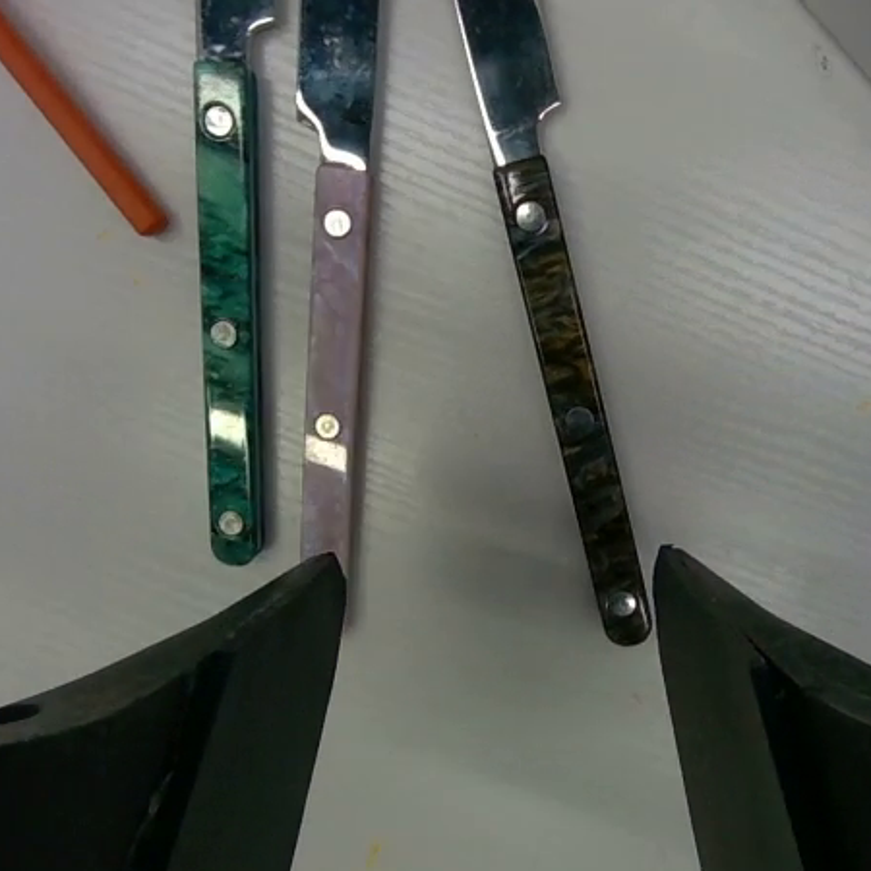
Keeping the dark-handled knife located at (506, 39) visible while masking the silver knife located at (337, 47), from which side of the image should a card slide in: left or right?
left
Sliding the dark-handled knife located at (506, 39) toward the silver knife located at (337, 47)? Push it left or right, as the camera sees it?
left
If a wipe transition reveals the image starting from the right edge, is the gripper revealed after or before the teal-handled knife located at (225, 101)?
before
